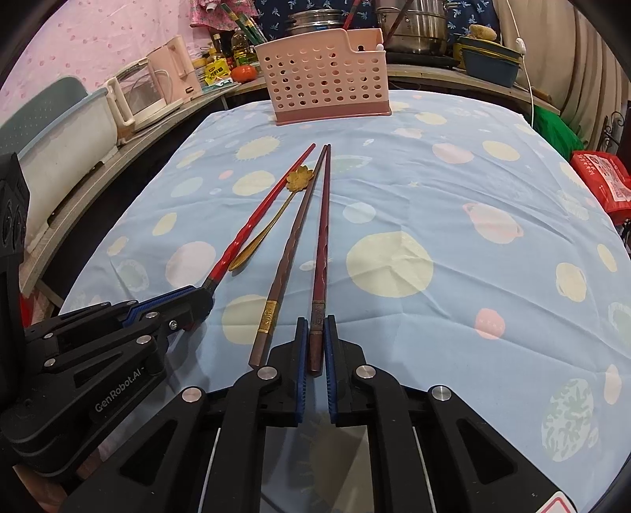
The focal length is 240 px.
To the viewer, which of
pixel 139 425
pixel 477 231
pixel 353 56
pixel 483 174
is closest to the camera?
pixel 139 425

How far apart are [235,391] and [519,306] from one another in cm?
15.3

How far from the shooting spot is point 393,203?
17.8 cm

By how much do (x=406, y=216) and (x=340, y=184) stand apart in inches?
2.70

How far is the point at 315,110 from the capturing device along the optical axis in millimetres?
321

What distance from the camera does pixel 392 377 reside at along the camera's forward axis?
0.071 meters

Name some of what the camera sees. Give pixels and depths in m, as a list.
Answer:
- dark red chopstick (321, 252): 0.159 m

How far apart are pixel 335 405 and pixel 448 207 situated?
164mm

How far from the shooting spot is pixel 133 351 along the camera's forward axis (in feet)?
0.225

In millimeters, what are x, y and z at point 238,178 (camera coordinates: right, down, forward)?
(-88, -97, 251)

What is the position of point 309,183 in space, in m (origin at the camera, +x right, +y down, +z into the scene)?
(-0.007, -0.072, 0.208)

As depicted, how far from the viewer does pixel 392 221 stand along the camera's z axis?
0.166 meters

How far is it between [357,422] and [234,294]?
115 mm

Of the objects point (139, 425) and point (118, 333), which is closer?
point (118, 333)

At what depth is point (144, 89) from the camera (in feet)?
1.854

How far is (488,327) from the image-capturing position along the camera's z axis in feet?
0.350

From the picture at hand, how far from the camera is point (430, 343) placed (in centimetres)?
11.1

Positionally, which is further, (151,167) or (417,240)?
(151,167)
